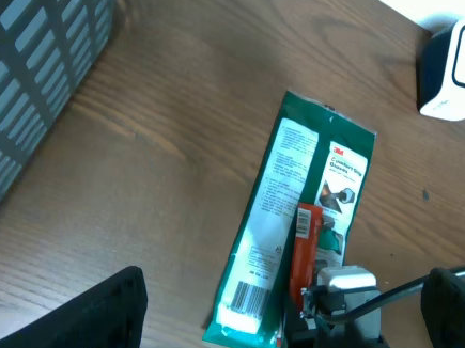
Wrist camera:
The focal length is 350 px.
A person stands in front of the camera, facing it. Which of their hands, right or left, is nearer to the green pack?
Left
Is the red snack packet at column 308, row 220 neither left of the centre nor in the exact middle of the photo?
Yes
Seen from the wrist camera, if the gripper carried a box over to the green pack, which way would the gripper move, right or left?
Right
